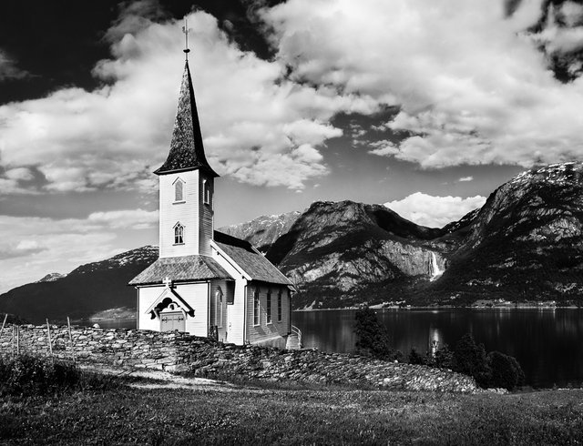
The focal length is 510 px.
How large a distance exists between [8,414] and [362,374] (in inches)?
739

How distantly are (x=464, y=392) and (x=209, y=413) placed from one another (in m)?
20.5

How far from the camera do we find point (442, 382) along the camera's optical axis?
2970 centimetres

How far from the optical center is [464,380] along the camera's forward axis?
1225 inches

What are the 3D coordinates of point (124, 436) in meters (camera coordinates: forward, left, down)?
(10.33, 3.39, 4.33)

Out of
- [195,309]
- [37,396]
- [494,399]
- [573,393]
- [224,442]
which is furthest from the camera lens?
[195,309]

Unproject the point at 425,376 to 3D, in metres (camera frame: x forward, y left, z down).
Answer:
(28.83, -7.60, 8.68)

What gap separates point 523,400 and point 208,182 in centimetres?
2992

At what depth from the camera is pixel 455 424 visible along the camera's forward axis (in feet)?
42.7

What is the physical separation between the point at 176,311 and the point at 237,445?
94.3ft

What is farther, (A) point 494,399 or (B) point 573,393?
(B) point 573,393

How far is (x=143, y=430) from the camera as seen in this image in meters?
10.8

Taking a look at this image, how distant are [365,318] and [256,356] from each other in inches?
2107

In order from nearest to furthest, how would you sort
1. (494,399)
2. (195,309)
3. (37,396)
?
(37,396)
(494,399)
(195,309)

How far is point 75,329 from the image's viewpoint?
25609 millimetres

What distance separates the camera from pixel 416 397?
19.7 metres

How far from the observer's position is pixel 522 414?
14.6 metres

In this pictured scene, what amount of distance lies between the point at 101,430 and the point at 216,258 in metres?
31.3

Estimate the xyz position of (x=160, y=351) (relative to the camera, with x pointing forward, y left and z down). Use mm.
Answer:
(24188, 6201, 6114)

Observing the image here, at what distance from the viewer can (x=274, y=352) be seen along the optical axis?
25547 mm

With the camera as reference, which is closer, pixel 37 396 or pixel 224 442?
pixel 224 442

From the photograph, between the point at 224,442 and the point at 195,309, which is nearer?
the point at 224,442

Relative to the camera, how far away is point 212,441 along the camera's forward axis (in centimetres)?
1016
